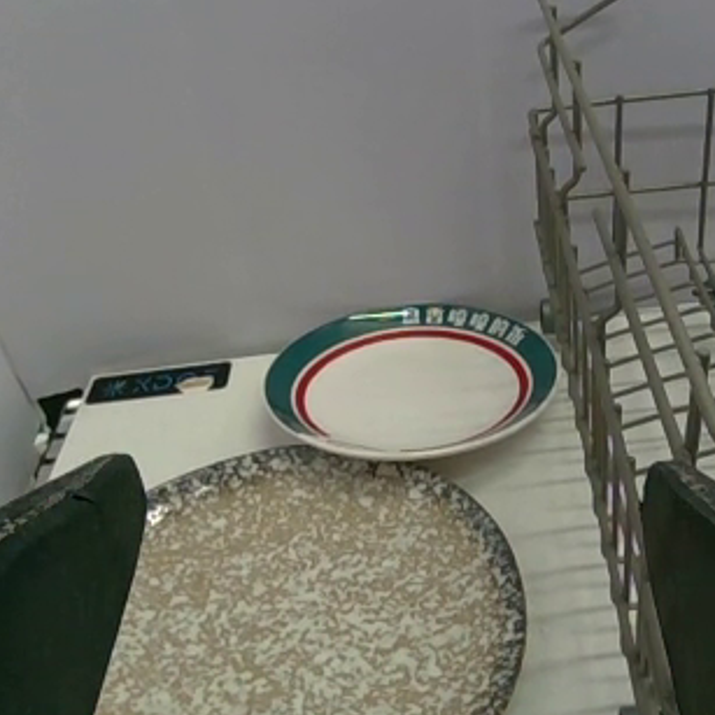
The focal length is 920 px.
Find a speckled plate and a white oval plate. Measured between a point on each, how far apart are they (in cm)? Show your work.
Speckled plate: at (315, 660), depth ~ 46.9 cm
White oval plate: at (408, 380), depth ~ 64.5 cm
Gap in the image plane ~ 15.0 cm
Depth gap = 64.5 - 46.9 = 17.6 cm
Distance = sqrt(gap in the image plane**2 + depth gap**2) = sqrt(15.0**2 + 17.6**2) = 23.1 cm
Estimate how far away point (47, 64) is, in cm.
57.0
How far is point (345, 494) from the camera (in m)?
0.56
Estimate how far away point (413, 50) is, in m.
0.58
